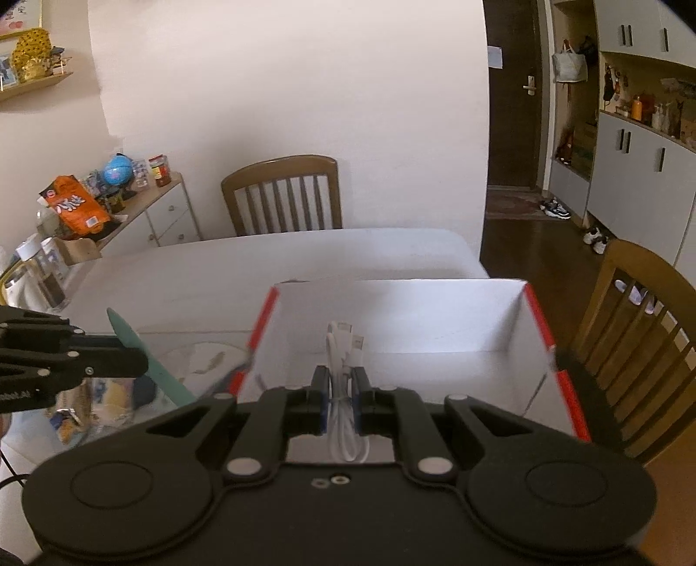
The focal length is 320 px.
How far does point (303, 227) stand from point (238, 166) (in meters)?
0.386

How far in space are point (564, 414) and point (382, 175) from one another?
3.851 ft

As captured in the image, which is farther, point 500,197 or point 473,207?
point 500,197

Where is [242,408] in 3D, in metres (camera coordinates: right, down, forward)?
(-0.029, 0.033, 0.089)

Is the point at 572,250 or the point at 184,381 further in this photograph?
the point at 572,250

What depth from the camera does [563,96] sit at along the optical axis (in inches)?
73.98

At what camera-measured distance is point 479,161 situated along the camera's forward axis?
1144 mm

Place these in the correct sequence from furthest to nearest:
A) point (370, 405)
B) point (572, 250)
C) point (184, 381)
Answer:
1. point (572, 250)
2. point (184, 381)
3. point (370, 405)

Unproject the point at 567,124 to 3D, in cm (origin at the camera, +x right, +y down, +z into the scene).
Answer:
(195.8, -149.8, 199.2)

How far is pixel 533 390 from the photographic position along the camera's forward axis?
0.888ft

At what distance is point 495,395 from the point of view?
0.325 m

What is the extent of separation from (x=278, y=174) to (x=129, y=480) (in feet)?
4.105

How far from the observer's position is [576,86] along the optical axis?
1717 mm

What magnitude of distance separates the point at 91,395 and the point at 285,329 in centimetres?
31.5

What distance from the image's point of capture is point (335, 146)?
1.154 meters

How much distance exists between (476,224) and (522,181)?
189.3cm

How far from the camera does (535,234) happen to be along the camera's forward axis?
205.8 cm

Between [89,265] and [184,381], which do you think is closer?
[184,381]

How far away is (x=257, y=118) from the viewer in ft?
3.583

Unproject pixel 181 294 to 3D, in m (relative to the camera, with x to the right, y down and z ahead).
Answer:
(-0.302, -0.006, 0.562)

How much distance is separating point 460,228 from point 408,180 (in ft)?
1.065

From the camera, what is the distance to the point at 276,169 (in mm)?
1153

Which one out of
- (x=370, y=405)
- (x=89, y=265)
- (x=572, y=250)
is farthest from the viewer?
(x=572, y=250)
